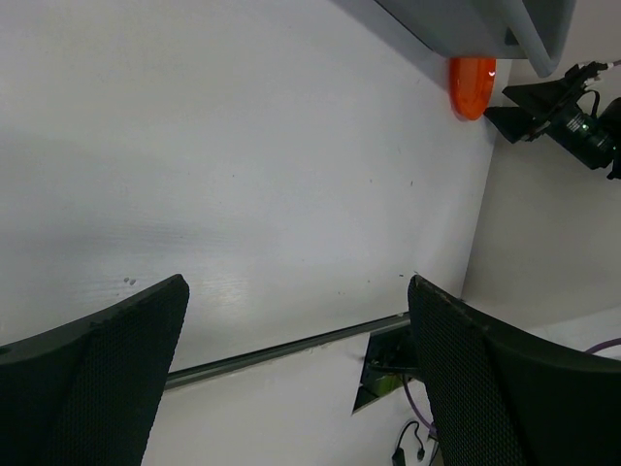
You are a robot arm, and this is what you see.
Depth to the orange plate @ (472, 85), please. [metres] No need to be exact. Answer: 0.61m
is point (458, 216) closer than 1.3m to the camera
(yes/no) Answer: yes
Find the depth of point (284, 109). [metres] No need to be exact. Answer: 0.35m
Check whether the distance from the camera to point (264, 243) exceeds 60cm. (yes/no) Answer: no
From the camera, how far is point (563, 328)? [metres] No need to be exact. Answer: 0.72m
